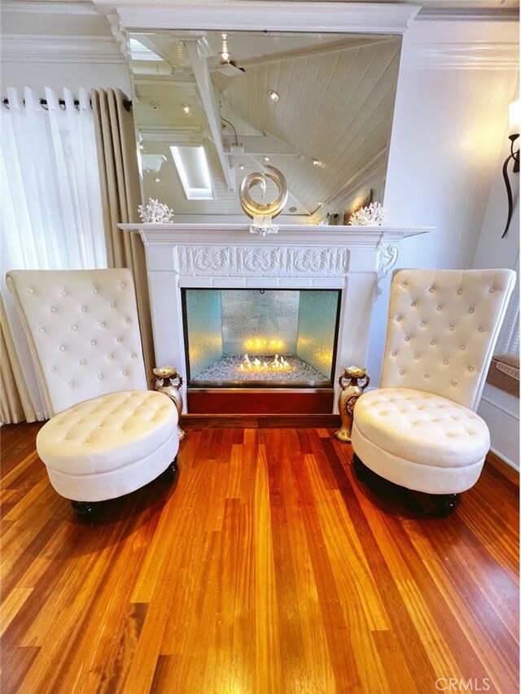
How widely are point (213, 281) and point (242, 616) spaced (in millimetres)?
1702

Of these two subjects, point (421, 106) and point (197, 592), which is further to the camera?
point (421, 106)

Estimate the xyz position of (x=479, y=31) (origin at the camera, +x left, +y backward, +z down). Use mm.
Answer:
(-1370, -1666, -1973)

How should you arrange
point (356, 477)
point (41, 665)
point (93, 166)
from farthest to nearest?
1. point (93, 166)
2. point (356, 477)
3. point (41, 665)

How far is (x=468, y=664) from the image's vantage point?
2.69 feet

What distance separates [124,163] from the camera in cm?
179

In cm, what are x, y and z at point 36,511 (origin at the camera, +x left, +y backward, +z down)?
(112, -133, 82)

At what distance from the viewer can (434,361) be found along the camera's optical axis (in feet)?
5.20

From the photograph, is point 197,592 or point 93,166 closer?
point 197,592

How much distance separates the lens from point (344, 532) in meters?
1.22

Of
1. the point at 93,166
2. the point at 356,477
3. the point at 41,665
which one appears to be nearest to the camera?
the point at 41,665

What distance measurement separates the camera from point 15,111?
5.58ft

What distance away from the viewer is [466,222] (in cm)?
198

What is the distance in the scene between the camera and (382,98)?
1728 mm

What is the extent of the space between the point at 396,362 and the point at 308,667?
4.63ft

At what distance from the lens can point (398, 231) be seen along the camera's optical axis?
66.6 inches

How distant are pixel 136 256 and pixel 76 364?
88cm

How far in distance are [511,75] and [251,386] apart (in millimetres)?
2723

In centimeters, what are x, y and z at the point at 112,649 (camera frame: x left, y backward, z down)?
(47, -85, 96)

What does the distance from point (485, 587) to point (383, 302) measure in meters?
1.70

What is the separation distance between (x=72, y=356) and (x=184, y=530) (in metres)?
1.09

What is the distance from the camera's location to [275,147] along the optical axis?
1.77 m
